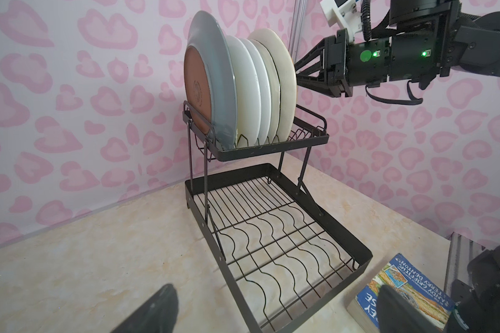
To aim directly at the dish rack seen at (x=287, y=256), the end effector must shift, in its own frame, down.
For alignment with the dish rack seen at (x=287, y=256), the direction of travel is right.
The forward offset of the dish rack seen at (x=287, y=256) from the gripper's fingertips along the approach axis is 11 inches.
